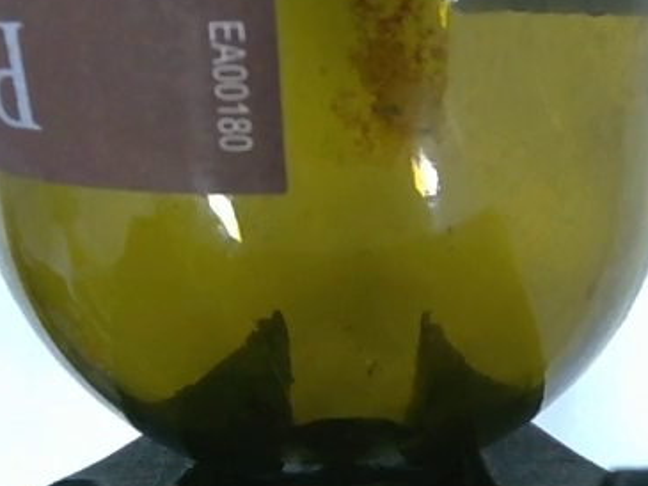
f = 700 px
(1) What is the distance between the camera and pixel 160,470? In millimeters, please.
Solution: 82
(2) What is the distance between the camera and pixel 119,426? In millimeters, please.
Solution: 211
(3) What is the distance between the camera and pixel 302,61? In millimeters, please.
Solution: 59
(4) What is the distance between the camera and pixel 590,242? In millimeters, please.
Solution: 71
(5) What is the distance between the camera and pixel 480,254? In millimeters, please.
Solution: 67
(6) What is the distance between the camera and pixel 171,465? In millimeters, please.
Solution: 84
